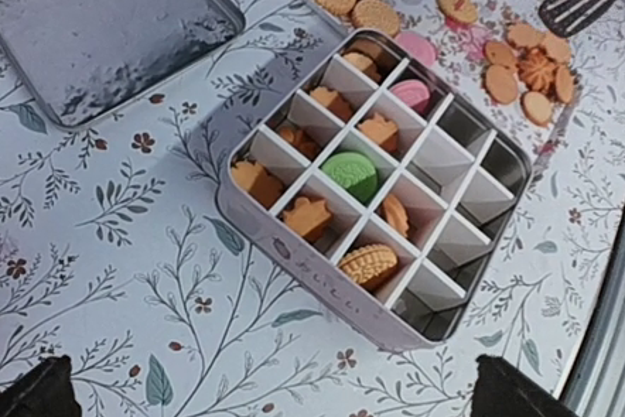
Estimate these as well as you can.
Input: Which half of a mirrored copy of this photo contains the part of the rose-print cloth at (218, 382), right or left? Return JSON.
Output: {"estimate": "right"}
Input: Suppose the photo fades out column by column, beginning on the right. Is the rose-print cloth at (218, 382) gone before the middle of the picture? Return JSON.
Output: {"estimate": "no"}
